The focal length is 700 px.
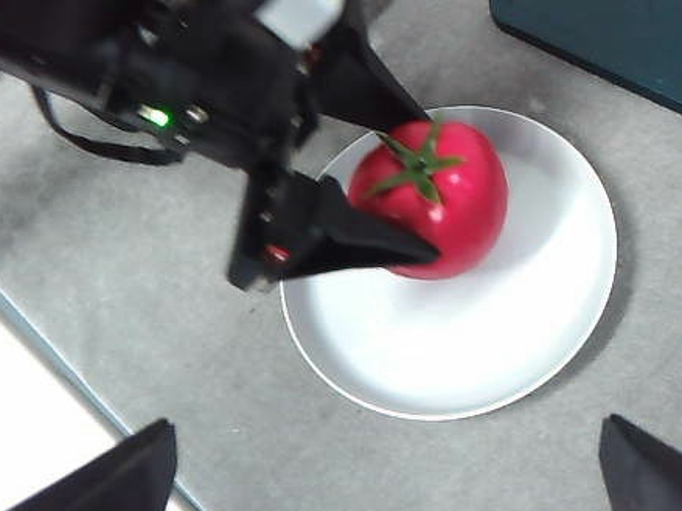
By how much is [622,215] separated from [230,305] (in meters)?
0.23

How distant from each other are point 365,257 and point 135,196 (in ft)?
0.81

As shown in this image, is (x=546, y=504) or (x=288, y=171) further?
(x=546, y=504)

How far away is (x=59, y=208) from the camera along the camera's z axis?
515mm

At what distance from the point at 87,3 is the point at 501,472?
0.27m

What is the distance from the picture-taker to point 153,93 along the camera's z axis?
0.25 meters

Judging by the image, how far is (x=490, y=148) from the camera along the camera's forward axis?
1.100 ft

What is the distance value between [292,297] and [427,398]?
0.10 meters

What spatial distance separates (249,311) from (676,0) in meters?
0.31

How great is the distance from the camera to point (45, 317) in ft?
1.57

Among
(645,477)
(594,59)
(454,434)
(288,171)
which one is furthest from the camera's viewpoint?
(594,59)

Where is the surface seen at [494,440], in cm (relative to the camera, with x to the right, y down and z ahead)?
(7.7, 9.3, 34.5)

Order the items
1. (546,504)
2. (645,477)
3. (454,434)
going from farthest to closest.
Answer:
(454,434)
(546,504)
(645,477)

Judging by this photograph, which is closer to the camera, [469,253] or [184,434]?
[469,253]

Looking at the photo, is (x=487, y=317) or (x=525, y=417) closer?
(x=525, y=417)

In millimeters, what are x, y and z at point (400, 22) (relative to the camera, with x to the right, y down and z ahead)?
(40, -158, 478)

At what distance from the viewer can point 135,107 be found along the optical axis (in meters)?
0.25

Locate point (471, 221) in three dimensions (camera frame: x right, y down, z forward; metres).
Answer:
(0.060, -0.016, 0.320)

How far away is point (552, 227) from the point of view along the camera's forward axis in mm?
375

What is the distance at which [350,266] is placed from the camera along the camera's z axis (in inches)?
12.13

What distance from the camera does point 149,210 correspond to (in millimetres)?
486

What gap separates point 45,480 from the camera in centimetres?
42.6

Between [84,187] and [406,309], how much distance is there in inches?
10.44
